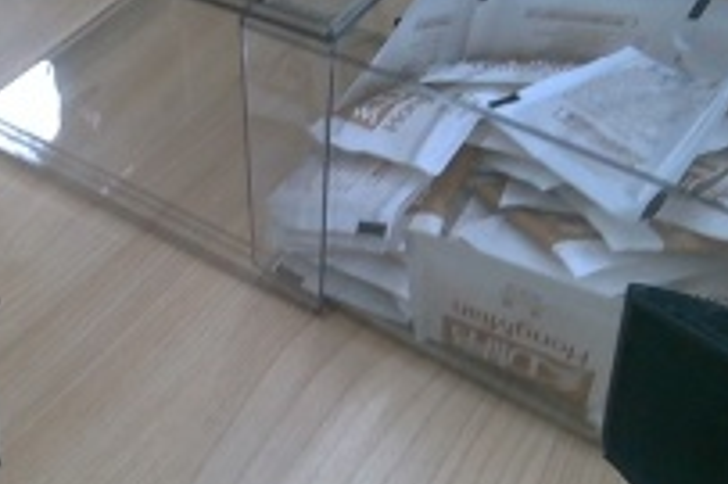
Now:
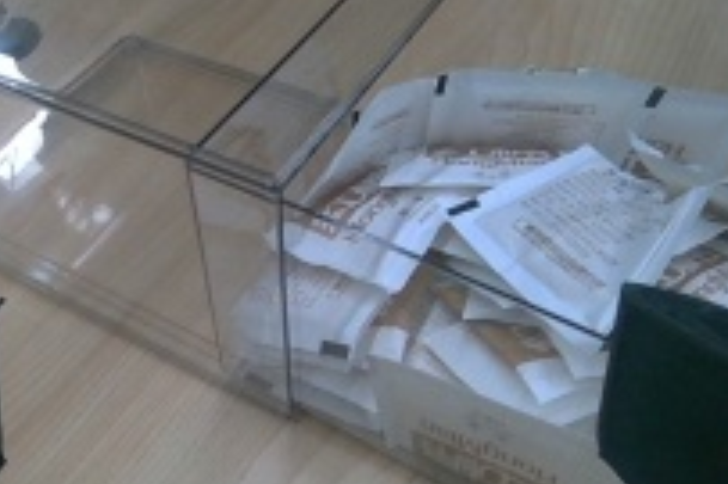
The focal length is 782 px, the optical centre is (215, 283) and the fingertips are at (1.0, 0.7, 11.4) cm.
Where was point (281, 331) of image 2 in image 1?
[318, 215]
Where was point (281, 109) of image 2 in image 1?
out of view
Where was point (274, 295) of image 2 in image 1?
[312, 181]
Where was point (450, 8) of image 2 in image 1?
out of view
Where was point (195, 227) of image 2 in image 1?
[241, 120]
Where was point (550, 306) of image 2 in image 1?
[589, 184]
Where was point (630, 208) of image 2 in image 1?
[672, 97]
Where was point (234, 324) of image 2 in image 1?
[271, 212]
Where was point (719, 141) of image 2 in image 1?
out of view
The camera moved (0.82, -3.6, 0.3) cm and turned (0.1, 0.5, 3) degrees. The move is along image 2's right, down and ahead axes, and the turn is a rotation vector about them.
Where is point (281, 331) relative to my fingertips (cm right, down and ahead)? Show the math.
Match in image 1: (318, 215)
Lens distortion: small
Corrected for the turn = (318, 215) rotated by (-0.1, -0.5, -3) degrees = (307, 211)
Shift in y = 211 - 331 = -120 px
Pixels from centre = 211 - 283 = -72 px
Depth = (focal length * move down - pixels from centre * move ahead) / shift = (782 * (-3.6) - (-72) * 0.3) / (-120) = (-2815.2 - (-21.6)) / (-120) = -2793.6 / (-120) = 23.3 cm
Right of the camera = (x - centre x) * depth / focal length = (281 - 215) * 23.3 / 782 = 2.0 cm
Down from the camera = (y - centre y) * depth / focal length = (331 - 283) * 23.3 / 782 = 1.4 cm
Offset = (right, down, depth) - fingertips = (2.0, 1.4, 23.3) - (1.0, 0.7, 11.4) = (1.0, 0.7, 11.9) cm
If I closed now, would that point be between the fingertips? no
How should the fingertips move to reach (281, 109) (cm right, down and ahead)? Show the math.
Match in image 1: out of view, so can't triangulate
Depth ~ 20.3 cm
Right of the camera = (x - centre x) * depth / focal length = (281 - 215) * 20.3 / 782 = 1.7 cm
Down from the camera = (y - centre y) * depth / focal length = (109 - 283) * 20.3 / 782 = -4.5 cm
Offset = (right, down, depth) - fingertips = (1.7, -4.5, 20.3) - (1.0, 0.7, 11.4) = (0.7, -5.2, 8.9) cm
If I closed now, would that point be between the fingertips? no
